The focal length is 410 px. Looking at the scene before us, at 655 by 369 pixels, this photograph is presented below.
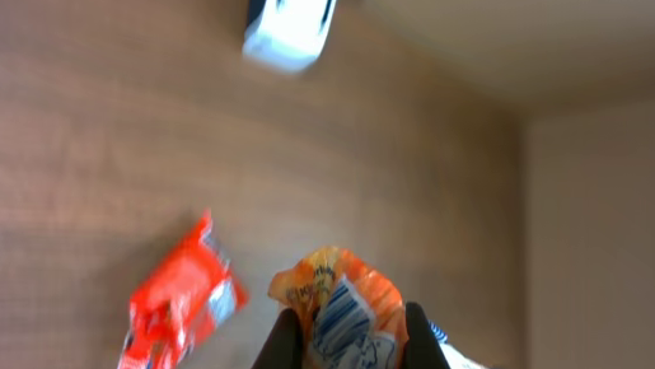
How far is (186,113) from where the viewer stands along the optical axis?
0.45 m

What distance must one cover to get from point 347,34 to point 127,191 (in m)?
0.39

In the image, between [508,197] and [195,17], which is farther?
[508,197]

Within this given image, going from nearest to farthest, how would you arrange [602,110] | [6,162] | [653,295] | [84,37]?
1. [6,162]
2. [84,37]
3. [653,295]
4. [602,110]

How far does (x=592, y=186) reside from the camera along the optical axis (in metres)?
0.86

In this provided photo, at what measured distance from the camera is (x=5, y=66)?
0.36 metres

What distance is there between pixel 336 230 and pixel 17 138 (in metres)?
0.36

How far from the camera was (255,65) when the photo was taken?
0.52 m

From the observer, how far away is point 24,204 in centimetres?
35.4

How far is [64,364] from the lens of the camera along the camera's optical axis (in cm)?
35.9

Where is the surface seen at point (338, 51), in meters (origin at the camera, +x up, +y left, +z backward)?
(0.198, -0.018, -0.613)

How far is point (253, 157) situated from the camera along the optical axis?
1.639 ft

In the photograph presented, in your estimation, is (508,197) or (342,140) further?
(508,197)

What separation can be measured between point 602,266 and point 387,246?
0.52 metres

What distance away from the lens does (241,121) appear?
1.622ft

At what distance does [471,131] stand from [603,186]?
0.31 metres

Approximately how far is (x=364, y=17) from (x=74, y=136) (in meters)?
0.46

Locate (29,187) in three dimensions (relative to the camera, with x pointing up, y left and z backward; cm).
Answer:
(-0.3, 24.7, -35.7)

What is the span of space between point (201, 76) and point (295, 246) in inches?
9.01

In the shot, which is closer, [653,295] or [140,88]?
[140,88]

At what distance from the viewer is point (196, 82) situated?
0.46m

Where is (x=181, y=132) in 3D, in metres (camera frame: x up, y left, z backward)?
(0.055, 0.154, -0.446)

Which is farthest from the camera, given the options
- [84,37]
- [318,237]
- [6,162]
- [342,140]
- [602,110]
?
[602,110]
